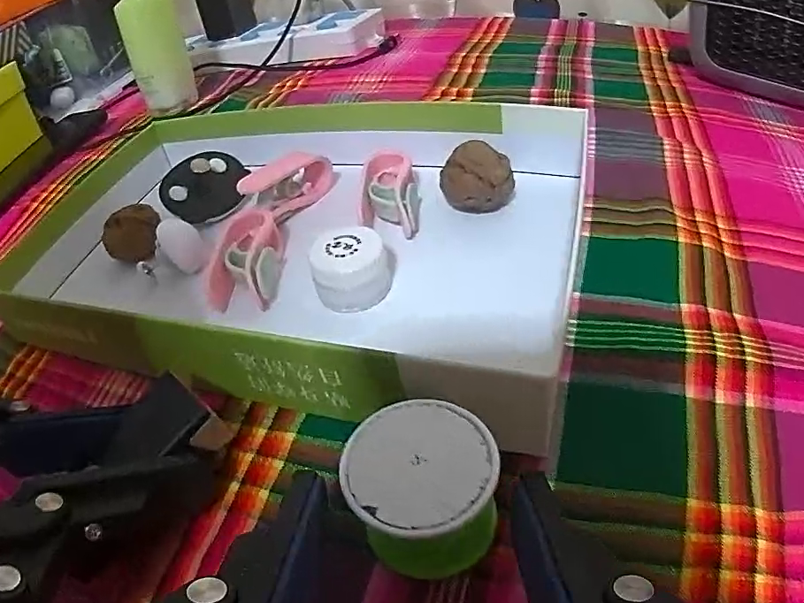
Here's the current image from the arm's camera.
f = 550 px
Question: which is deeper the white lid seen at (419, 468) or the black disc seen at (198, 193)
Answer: Between the white lid seen at (419, 468) and the black disc seen at (198, 193), the greater distance from the camera belongs to the black disc.

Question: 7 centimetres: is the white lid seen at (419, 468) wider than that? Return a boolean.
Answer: false

